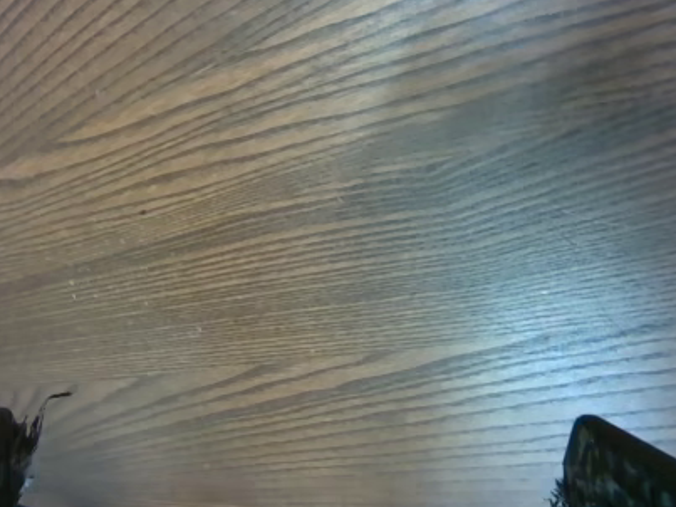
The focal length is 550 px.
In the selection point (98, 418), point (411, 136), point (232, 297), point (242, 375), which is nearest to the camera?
point (411, 136)

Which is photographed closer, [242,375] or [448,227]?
[448,227]

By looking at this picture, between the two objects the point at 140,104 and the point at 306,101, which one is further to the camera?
the point at 140,104

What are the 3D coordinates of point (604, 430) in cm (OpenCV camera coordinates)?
(4.1, 2.8, 8.8)

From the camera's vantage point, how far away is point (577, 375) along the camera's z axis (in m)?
0.258

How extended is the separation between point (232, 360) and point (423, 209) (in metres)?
0.159

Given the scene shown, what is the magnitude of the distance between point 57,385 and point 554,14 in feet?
1.355

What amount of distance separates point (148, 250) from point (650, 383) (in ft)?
0.863

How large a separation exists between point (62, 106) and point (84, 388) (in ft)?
0.725

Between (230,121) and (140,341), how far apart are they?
17.5 centimetres

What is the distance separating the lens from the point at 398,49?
21.6 centimetres

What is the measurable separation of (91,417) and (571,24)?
41.2 cm

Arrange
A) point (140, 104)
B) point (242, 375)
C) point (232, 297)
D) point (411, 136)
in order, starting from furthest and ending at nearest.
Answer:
point (242, 375) → point (232, 297) → point (140, 104) → point (411, 136)

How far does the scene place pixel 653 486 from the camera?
0.246ft

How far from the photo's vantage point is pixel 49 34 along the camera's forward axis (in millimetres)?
267

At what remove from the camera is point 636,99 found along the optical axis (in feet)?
0.650

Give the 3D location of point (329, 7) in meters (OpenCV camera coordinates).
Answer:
(-0.004, -0.099, 0.216)

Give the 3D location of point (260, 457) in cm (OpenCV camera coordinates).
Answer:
(-5.2, 13.7, 36.7)

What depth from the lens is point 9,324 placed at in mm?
400

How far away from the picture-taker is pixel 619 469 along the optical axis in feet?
0.271

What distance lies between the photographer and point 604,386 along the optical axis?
25.6cm

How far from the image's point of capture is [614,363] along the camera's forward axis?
24.9 centimetres

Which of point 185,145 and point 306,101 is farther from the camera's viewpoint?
point 185,145
